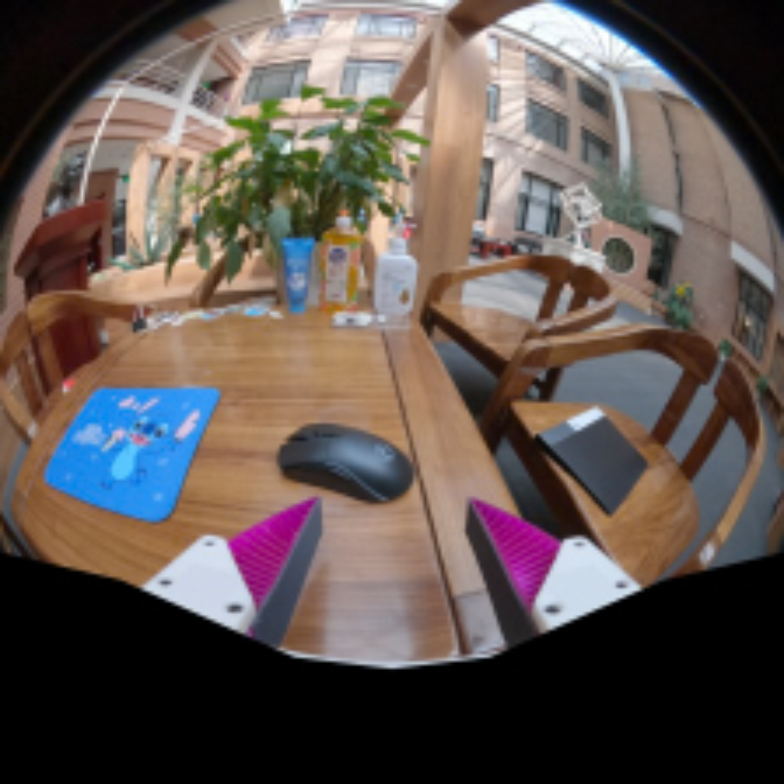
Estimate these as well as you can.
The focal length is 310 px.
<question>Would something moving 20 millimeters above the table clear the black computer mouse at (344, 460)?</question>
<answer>no</answer>
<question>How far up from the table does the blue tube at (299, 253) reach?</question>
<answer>147 millimeters</answer>
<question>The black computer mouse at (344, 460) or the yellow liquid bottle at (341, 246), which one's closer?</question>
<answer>the black computer mouse</answer>
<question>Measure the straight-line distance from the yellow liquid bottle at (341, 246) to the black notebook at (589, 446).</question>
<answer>668 millimeters</answer>
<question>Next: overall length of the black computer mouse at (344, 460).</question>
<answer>111 millimeters</answer>
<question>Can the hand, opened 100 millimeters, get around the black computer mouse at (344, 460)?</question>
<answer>yes</answer>
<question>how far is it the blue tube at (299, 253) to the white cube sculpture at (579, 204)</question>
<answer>6333 millimeters</answer>
